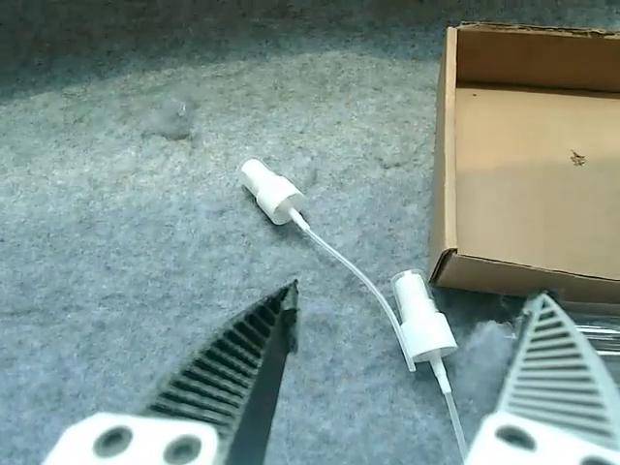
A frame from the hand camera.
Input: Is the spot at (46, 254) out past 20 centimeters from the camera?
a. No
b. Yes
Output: b. Yes
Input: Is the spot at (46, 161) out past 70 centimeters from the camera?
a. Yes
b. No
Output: b. No
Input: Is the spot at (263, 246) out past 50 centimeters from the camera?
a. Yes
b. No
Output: b. No
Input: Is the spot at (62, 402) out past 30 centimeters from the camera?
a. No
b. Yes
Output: a. No
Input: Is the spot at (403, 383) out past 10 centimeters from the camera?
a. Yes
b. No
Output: a. Yes
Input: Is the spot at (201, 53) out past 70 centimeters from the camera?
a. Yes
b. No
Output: b. No
